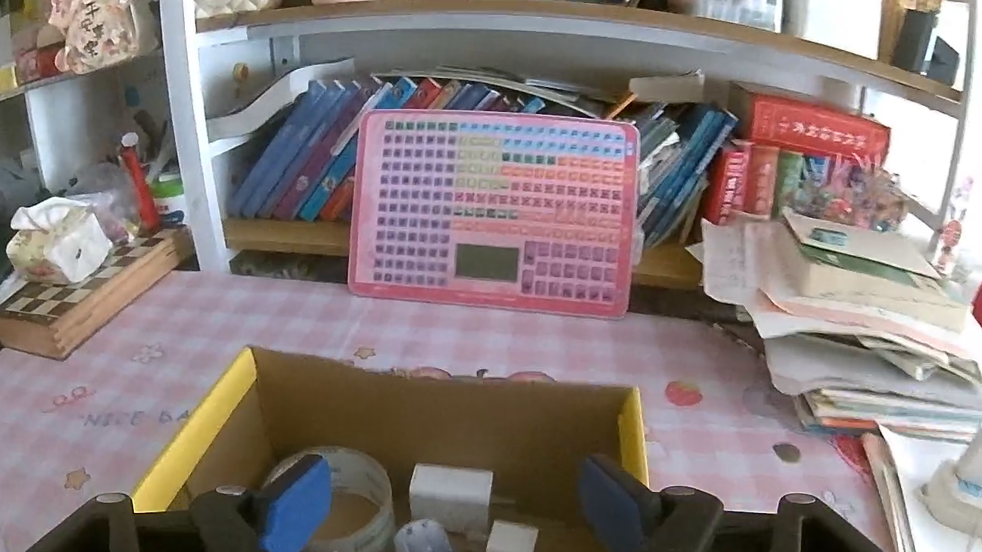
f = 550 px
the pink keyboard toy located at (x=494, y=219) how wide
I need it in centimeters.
About 21.7 cm.

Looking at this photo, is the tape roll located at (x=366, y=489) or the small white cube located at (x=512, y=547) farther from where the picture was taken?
The tape roll.

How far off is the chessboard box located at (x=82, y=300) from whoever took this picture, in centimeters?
About 53.5 cm.

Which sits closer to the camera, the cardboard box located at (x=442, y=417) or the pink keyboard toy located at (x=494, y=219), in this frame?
The cardboard box.

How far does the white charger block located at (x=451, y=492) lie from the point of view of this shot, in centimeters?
About 32.7 cm.

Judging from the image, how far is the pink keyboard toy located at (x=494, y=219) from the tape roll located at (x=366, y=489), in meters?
About 0.339 m.

